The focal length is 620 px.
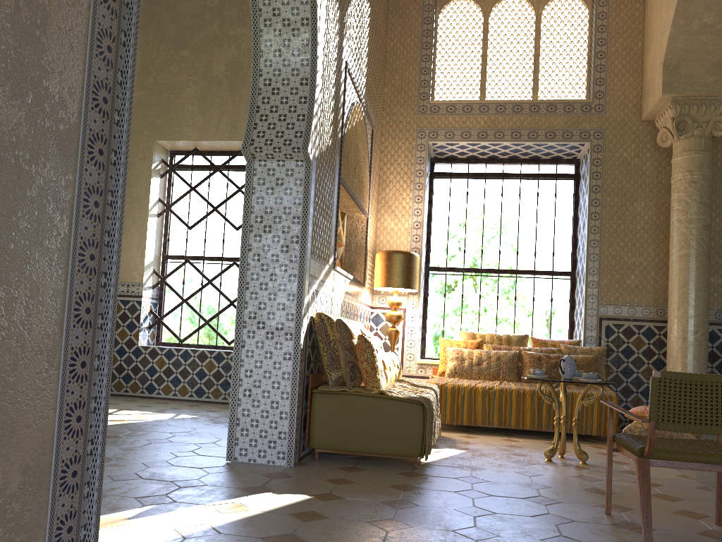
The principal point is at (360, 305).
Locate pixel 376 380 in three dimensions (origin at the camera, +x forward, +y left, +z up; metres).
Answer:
(6.67, -0.17, -0.79)

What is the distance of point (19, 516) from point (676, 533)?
4.39 metres

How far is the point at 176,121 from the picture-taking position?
12120mm

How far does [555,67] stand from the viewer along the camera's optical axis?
1128 centimetres

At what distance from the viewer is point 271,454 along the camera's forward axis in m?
6.25

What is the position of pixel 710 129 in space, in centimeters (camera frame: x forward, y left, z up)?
(968, -542, 273)

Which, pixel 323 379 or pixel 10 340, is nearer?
pixel 10 340

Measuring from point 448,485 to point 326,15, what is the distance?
512 cm

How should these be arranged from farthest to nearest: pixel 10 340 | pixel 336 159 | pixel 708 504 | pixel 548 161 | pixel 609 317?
pixel 548 161
pixel 609 317
pixel 336 159
pixel 708 504
pixel 10 340

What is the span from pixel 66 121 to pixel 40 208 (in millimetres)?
401

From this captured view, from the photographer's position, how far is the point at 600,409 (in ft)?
30.4

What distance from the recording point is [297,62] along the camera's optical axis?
254 inches

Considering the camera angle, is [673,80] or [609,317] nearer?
[673,80]

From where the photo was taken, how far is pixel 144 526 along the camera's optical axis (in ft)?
13.4

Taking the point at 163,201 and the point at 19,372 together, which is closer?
the point at 19,372

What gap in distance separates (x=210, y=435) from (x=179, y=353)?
4.23 meters

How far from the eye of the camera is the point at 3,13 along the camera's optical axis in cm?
219

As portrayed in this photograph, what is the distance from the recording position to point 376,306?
1124 centimetres

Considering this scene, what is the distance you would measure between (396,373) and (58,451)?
596 cm

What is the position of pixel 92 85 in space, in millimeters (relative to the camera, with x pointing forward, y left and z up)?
(2702, 1164, 952)

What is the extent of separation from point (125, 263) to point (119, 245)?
32.2 feet

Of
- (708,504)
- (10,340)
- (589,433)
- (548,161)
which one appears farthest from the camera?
(548,161)

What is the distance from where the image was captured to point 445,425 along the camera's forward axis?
10.2 meters
